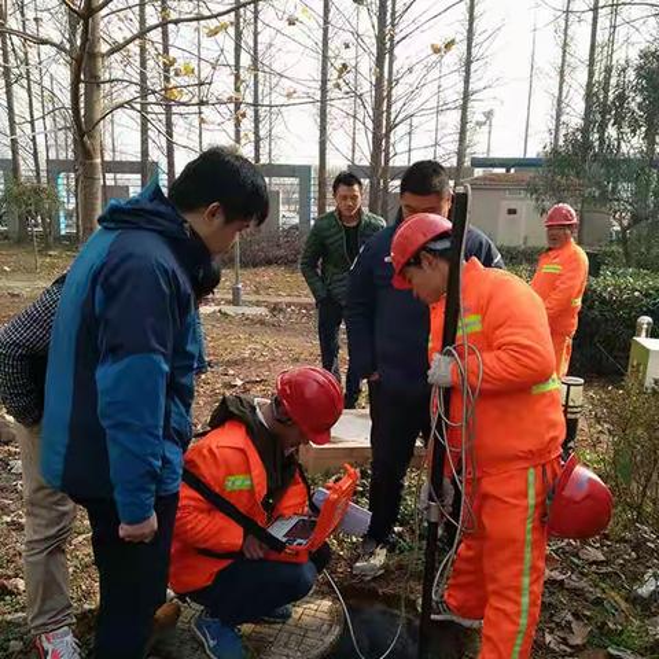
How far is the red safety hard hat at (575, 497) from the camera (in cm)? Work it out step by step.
Edges: (573, 454), (573, 539)
True span ≈ 28.4 cm
Span in the image = 539 - 454 = 85 px
Focal length ≈ 670 px
Distance = focal length · true span / span in the image = 670 · 28.4 / 85 = 223.9 cm
